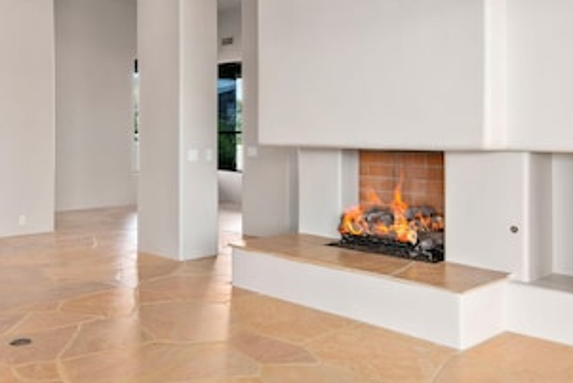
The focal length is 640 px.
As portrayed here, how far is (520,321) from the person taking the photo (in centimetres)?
461

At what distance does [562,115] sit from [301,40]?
217cm

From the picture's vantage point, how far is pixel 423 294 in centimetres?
445

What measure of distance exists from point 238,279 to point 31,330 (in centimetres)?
182

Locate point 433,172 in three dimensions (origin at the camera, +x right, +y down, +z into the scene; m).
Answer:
(1.24, -0.18, 5.53)

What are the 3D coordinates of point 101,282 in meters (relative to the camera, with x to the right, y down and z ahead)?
(-1.71, 0.83, 6.02)

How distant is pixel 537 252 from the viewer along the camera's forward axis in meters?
4.77

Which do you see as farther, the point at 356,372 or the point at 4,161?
the point at 4,161

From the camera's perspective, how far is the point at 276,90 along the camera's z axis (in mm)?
5704

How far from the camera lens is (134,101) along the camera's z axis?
12.2 meters

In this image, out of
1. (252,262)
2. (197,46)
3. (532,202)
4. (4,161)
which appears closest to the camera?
(532,202)

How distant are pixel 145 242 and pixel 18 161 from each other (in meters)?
2.59

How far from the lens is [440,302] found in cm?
435

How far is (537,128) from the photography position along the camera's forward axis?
4.42 meters

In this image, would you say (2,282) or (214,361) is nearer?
(214,361)

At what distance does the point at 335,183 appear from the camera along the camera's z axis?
6.07 meters

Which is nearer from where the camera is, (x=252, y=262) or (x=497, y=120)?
(x=497, y=120)

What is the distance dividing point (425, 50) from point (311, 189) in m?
2.06

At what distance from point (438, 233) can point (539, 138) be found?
1253 millimetres

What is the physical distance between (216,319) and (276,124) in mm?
1792

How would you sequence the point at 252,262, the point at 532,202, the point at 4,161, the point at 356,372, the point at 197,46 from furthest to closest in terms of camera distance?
1. the point at 4,161
2. the point at 197,46
3. the point at 252,262
4. the point at 532,202
5. the point at 356,372

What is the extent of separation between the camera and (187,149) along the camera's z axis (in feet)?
22.5

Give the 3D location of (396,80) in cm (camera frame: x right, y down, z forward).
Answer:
(82, -83, 478)
